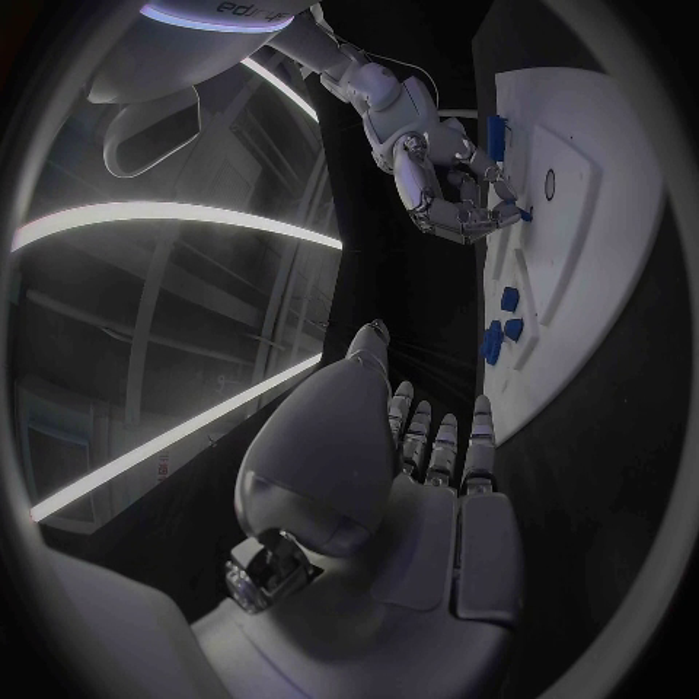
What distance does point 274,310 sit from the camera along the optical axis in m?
2.433

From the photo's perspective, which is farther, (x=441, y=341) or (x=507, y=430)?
(x=441, y=341)

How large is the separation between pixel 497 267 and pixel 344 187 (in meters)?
1.515

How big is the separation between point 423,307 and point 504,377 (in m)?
1.132

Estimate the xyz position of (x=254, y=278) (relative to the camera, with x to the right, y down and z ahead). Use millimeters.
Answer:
(-1222, -730, 2259)

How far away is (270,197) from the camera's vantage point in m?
2.334

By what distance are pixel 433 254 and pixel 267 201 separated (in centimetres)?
234.1

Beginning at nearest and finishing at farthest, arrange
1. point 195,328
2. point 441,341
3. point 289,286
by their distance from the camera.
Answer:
point 441,341 < point 195,328 < point 289,286

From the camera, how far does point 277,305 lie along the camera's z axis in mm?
2439

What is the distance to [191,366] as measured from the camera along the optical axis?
1.742 metres

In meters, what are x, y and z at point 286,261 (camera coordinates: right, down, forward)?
(-0.849, -0.943, 2.411)

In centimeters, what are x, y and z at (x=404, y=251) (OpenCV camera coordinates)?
(40.0, -60.1, 138.1)

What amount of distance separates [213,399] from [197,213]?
1.688 metres

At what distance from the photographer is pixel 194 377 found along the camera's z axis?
1782 mm

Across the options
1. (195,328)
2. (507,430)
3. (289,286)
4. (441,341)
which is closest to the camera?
(507,430)

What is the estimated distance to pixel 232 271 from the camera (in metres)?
1.988

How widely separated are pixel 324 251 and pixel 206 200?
5.363 feet

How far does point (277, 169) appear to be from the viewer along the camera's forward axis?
2.289m

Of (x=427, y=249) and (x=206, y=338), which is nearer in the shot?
(x=427, y=249)

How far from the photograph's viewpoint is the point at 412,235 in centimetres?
128.1

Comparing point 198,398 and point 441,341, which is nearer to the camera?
point 441,341

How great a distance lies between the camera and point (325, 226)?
8.801ft

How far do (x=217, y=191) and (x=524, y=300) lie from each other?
2697 mm
